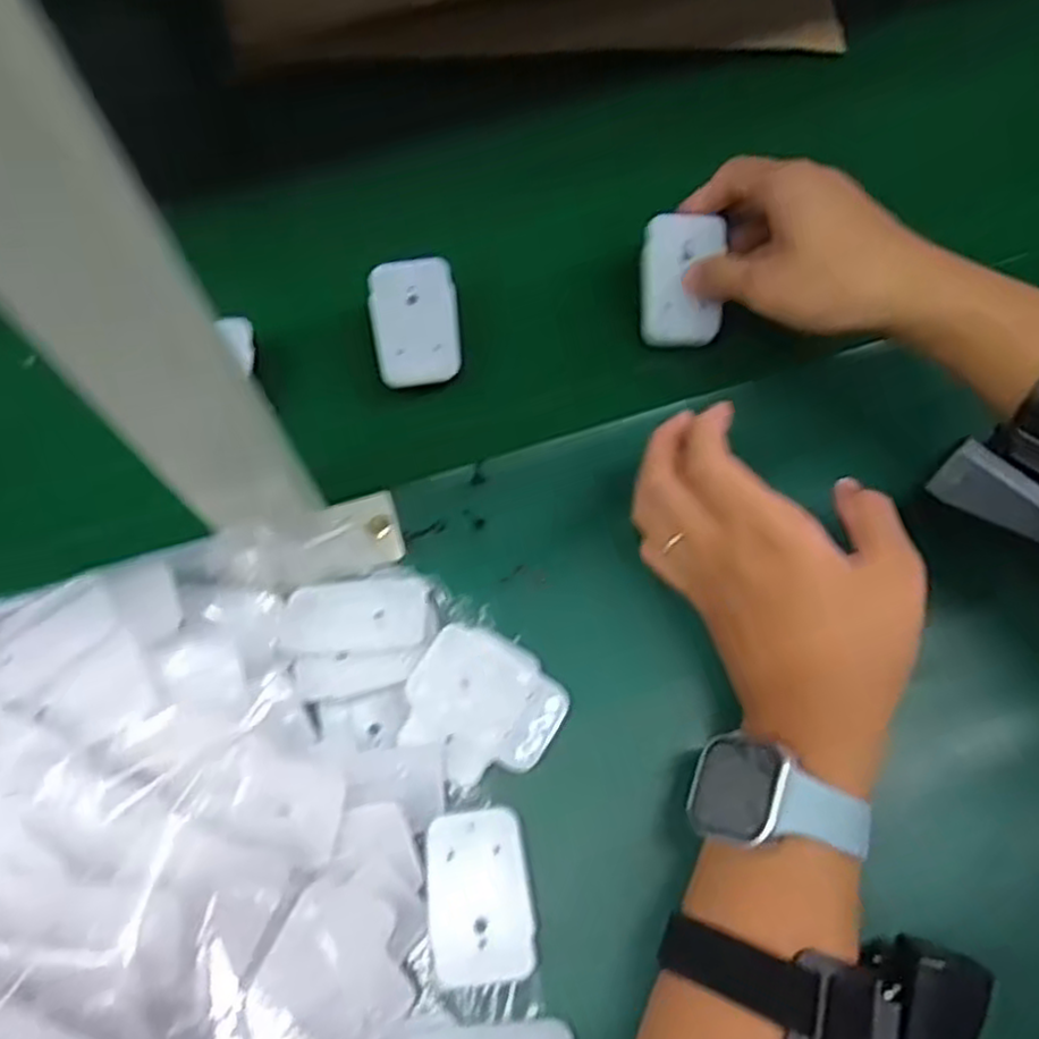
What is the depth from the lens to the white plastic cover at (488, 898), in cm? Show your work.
Edges: (469, 810), (491, 985)
Real size parallel to the image plane ≈ 7.5 cm
Size in pixels = √((491 - 469)² + (985 - 810)²) = 176 px
Focal length ≈ 810 px
Distance = focal length · real size / size in pixels = 810 · 7.5 / 176 = 34.5 cm
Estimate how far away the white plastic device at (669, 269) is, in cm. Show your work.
Edges: (686, 213), (680, 347)
Real size parallel to the image plane ≈ 7.6 cm
Size in pixels = √((686 - 680)² + (347 - 213)²) = 134 px
Distance = focal length · real size / size in pixels = 810 · 7.6 / 134 = 45.9 cm
